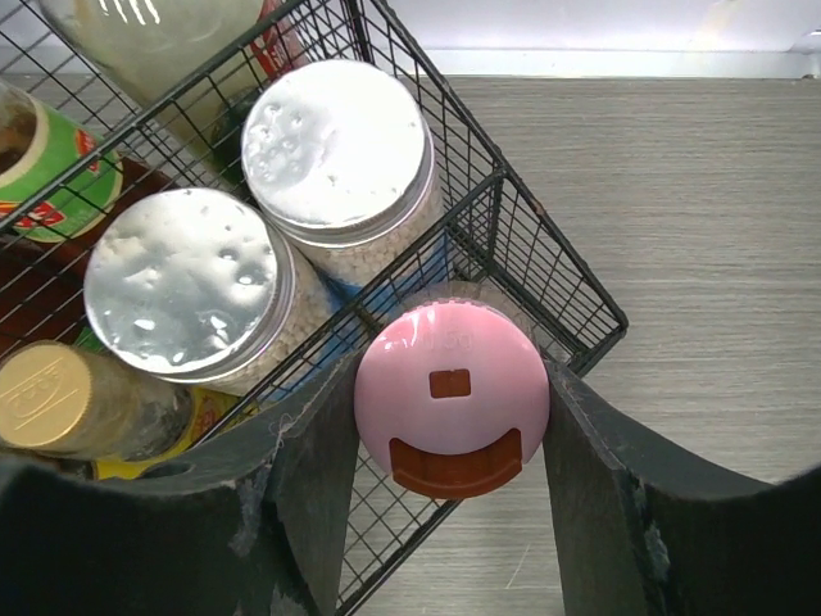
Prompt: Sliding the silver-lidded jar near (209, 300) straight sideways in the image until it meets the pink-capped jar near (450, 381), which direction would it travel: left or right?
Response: right

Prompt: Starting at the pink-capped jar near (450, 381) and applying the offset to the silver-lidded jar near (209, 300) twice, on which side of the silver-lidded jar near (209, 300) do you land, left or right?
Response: left

